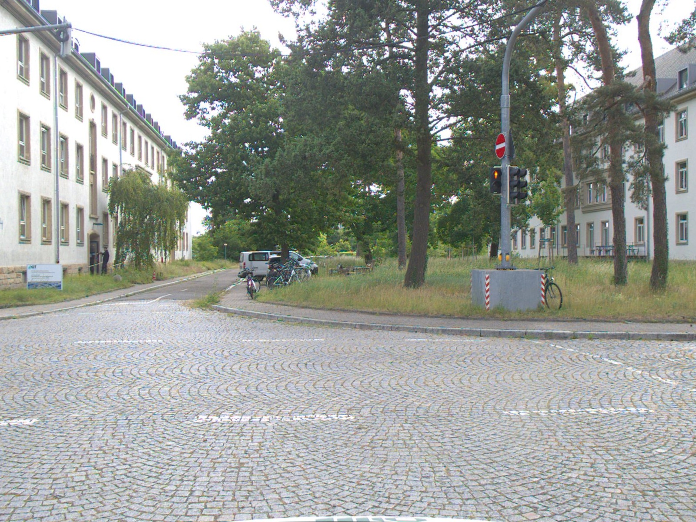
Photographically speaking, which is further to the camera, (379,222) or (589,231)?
(589,231)

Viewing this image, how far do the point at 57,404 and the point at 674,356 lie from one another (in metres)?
8.54

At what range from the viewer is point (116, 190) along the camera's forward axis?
44.7 metres

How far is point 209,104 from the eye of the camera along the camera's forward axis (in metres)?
37.1

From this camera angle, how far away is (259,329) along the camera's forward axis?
49.8ft

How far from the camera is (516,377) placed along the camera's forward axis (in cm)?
868

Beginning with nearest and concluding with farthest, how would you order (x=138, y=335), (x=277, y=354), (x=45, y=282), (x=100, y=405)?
(x=100, y=405), (x=277, y=354), (x=138, y=335), (x=45, y=282)

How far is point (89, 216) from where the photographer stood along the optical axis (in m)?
42.4

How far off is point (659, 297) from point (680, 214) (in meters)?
36.0

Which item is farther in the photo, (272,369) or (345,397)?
(272,369)

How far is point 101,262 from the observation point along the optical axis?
138ft

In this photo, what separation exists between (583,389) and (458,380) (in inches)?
56.4

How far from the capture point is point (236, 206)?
122 ft

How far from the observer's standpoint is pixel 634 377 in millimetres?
8726

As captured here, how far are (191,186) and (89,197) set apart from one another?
11.3 meters

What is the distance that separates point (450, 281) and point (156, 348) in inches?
574

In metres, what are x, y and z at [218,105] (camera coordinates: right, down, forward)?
(-6.79, -7.80, 36.71)

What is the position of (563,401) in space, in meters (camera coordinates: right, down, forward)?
(2.27, 1.41, 7.44)

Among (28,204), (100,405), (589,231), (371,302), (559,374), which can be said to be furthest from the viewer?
(589,231)

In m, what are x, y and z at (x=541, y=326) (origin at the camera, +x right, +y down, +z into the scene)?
(4.10, 1.32, 14.95)

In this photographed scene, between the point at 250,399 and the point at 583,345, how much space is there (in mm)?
6895

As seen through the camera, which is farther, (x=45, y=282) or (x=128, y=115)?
(x=128, y=115)

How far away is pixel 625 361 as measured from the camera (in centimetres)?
990
